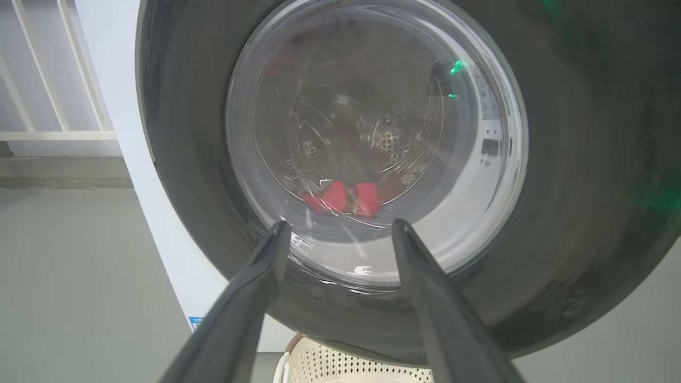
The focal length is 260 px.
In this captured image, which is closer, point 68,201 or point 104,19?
point 104,19

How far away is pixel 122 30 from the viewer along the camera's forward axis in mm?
259

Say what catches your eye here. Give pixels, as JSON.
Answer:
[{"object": "window", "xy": [346, 197]}]

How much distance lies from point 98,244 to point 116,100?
68.0 cm

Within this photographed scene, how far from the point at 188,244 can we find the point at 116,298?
0.41 metres

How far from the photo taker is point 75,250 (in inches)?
28.19

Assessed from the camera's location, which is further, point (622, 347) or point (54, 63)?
point (54, 63)

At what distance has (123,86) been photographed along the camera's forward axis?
0.28 meters

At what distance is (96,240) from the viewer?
753mm

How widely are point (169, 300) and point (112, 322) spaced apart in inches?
4.53

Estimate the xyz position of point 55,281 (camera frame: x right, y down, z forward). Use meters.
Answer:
(-0.722, 0.197, 0.623)

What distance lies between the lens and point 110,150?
1.09 meters

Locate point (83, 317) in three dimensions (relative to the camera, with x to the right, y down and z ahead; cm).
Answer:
(-57.3, 25.5, 55.5)

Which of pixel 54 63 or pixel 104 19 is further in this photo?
pixel 54 63

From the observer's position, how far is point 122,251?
0.73 meters

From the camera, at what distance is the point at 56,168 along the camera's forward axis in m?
1.01

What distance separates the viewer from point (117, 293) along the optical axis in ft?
2.01

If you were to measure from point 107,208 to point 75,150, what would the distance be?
45.4 centimetres
